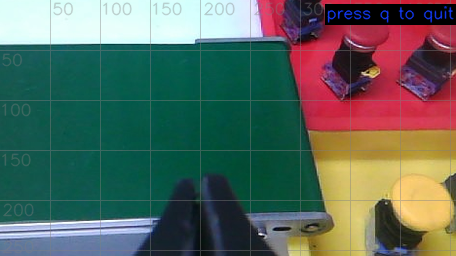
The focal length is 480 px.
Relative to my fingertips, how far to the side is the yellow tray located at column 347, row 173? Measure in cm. Close to 11.8 cm to the right.
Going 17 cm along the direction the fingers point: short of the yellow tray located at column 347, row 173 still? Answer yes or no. yes
